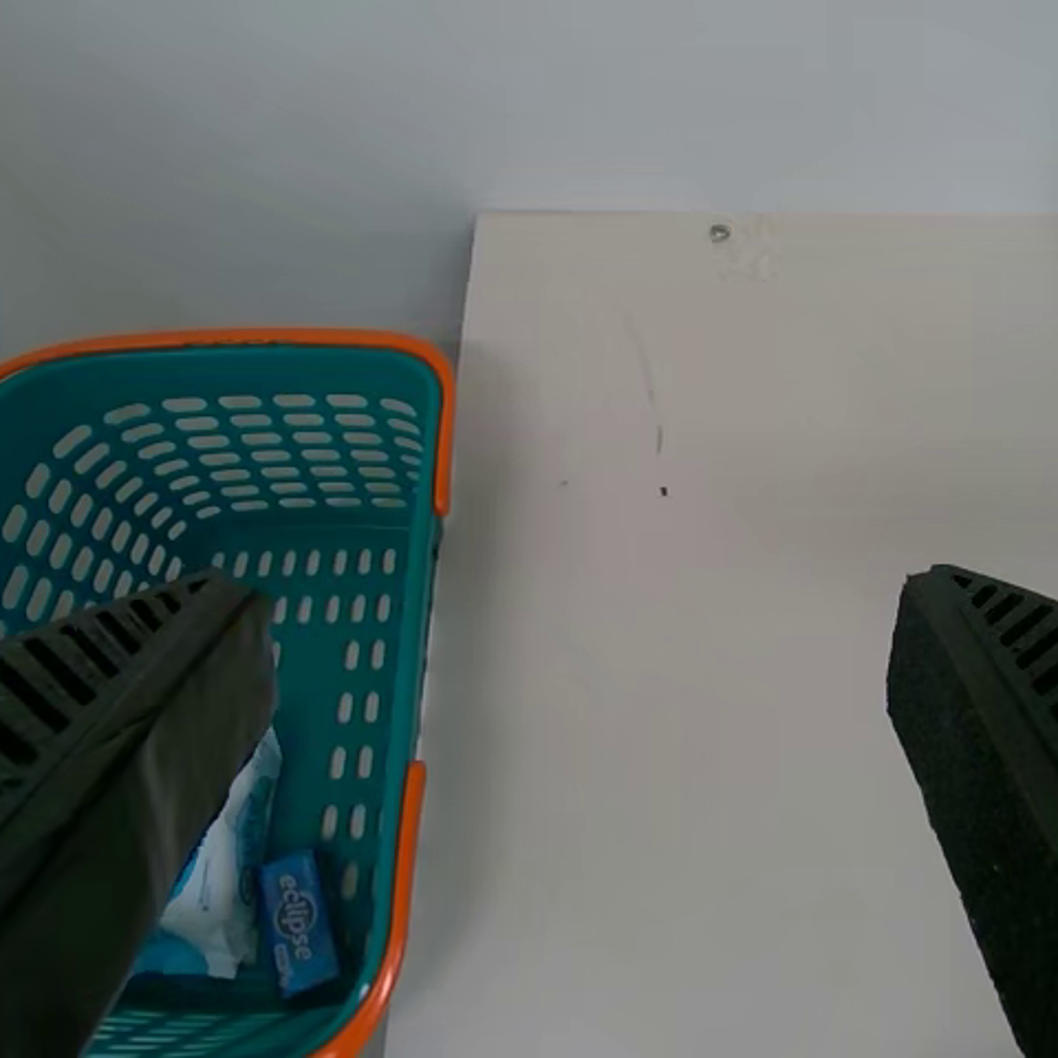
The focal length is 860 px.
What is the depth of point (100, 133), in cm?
53.7
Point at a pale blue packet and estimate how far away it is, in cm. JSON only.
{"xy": [223, 882], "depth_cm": 48.9}
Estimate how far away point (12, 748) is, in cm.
8.1
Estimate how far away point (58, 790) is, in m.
0.074
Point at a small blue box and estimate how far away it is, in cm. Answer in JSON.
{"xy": [298, 922], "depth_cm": 50.2}
